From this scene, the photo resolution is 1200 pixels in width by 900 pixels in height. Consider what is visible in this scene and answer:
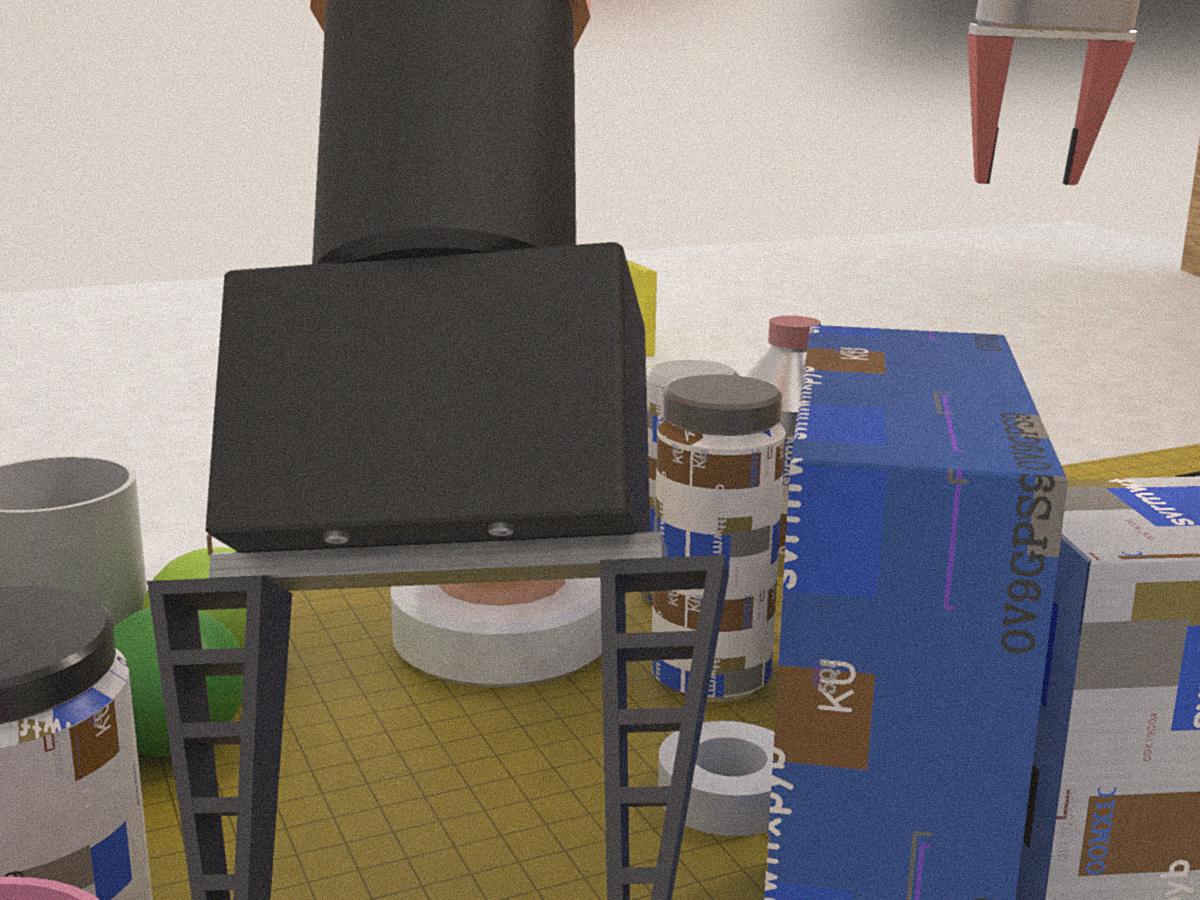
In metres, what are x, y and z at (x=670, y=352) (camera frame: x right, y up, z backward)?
(0.206, 0.285, -4.030)

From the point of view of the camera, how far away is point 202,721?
0.966 ft

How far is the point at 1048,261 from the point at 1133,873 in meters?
5.413

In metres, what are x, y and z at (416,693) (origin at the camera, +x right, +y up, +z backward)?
(-0.090, -0.119, -0.677)

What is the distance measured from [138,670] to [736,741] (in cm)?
25.8

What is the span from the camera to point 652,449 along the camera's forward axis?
0.746 m

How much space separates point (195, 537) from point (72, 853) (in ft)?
7.409

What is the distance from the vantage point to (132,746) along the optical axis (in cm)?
46.7

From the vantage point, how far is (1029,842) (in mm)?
449

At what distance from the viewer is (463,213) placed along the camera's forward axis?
28.7 centimetres

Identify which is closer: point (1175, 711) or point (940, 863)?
point (940, 863)

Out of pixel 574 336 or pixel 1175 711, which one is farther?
pixel 1175 711

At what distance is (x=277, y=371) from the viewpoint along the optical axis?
286 millimetres

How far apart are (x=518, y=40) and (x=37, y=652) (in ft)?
0.846

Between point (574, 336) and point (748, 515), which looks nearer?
point (574, 336)

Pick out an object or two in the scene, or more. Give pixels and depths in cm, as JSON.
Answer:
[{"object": "box", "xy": [911, 619], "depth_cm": 34.8}]

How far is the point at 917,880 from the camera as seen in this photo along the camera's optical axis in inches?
14.58

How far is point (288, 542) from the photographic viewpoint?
0.287 meters
